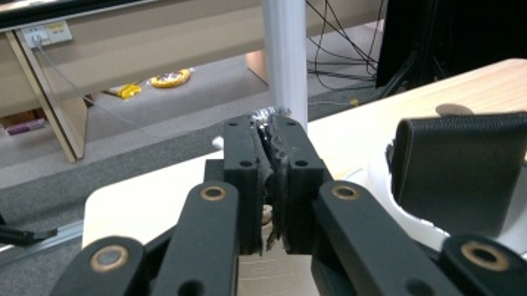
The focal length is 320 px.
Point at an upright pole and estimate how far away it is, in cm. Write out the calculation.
Pixel: (284, 53)
Edge pixels: (267, 59), (305, 56)
Size in the image = sqrt((305 - 267)^2 + (59 - 56)^2) = 38 px
Real size ≈ 1.9 cm
Depth = focal length * real size / size in the image = 320 * 1.9 / 38 = 16.0 cm
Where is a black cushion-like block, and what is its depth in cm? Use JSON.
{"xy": [462, 162], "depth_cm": 24.4}
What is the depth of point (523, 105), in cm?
47.1
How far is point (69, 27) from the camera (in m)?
1.186
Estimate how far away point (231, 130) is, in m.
0.111
